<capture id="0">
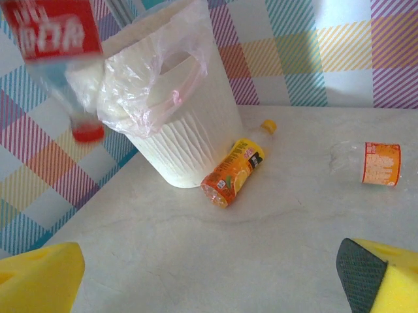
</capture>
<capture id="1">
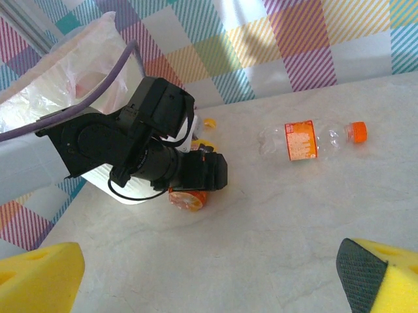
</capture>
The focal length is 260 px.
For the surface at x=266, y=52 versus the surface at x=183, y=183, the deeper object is the surface at x=266, y=52.
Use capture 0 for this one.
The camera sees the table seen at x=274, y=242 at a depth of 380 mm.
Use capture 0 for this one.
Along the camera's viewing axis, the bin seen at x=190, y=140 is 458 mm out.
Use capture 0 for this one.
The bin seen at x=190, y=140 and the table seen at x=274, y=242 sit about 219 mm from each other.
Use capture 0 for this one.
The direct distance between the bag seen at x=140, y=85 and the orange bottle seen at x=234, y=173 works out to 212 mm.
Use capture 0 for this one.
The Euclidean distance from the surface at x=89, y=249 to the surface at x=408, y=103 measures 686 mm.
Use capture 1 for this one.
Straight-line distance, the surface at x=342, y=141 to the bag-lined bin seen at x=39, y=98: 434 mm.
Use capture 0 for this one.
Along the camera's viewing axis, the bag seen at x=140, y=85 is 361 mm out.
